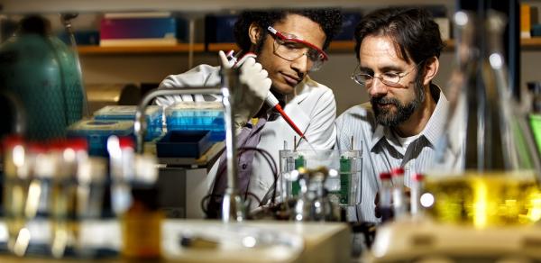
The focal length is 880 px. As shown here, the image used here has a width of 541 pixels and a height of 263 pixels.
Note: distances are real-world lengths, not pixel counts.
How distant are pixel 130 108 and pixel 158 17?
136 centimetres

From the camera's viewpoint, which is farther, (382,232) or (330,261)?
(330,261)

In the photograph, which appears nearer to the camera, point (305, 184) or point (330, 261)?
point (330, 261)

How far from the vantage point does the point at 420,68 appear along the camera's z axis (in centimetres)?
302

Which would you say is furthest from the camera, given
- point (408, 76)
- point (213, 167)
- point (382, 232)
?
point (408, 76)

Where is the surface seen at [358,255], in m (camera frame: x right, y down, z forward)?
(0.17, 0.24, 1.71)

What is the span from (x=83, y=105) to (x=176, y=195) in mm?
323

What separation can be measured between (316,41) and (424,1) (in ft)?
3.30

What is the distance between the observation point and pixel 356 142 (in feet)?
9.86

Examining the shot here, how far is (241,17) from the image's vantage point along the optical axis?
298cm

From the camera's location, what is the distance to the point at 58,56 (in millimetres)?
1977

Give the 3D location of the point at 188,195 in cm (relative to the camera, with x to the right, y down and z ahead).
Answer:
(-20, 16, 220)

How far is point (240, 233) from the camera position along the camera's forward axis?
135 cm

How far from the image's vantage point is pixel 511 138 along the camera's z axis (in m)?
1.42

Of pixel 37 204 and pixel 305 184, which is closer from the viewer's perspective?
pixel 37 204

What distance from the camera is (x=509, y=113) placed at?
141 centimetres

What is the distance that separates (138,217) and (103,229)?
11cm

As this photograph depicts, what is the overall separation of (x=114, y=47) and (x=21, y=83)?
194cm

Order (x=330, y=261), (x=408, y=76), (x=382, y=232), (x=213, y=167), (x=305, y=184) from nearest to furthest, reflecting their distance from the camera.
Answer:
1. (x=382, y=232)
2. (x=330, y=261)
3. (x=305, y=184)
4. (x=213, y=167)
5. (x=408, y=76)

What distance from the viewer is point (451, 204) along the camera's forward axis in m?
1.30

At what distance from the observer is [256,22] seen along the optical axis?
2.86m

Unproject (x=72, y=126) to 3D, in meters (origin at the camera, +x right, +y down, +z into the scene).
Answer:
(-0.45, -0.01, 2.02)

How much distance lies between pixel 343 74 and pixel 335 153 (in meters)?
0.84
